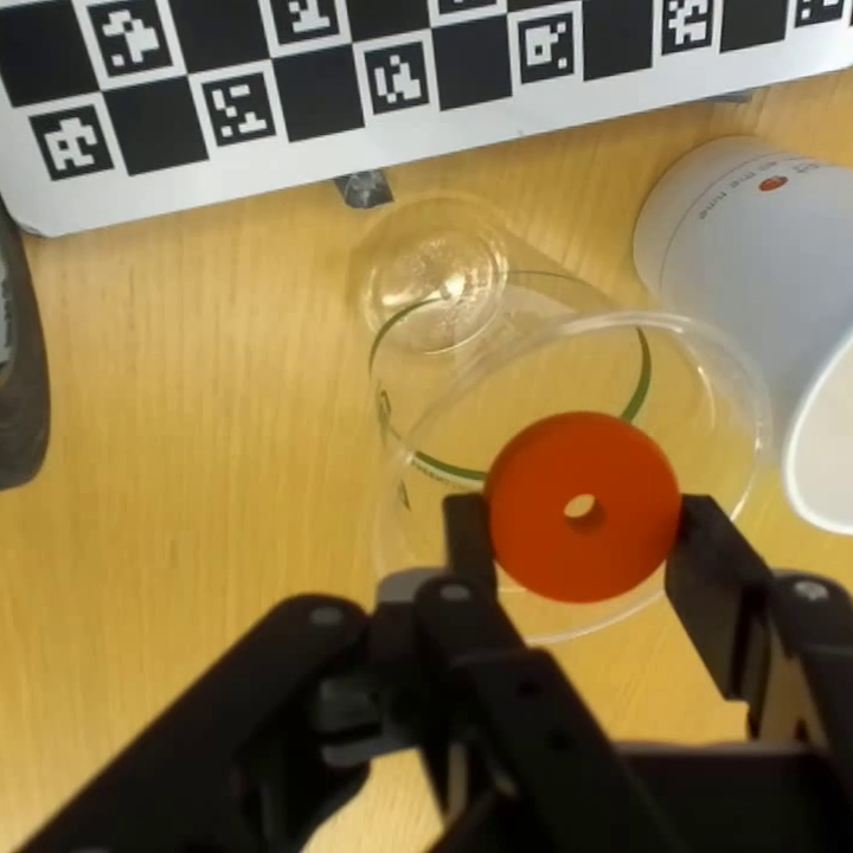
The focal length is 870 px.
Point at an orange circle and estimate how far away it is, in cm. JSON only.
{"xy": [581, 555], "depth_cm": 16.0}
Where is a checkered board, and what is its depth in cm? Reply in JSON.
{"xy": [160, 104], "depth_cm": 20.3}
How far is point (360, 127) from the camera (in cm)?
21.7
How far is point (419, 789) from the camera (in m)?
0.429
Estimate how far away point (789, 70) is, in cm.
24.0
